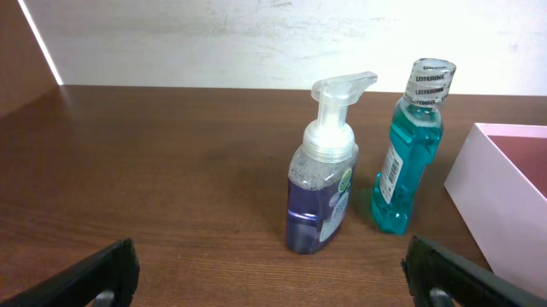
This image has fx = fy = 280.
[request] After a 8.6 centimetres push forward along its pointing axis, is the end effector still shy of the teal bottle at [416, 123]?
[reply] yep
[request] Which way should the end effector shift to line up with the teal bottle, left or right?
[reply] right
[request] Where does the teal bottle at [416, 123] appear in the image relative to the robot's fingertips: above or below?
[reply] above
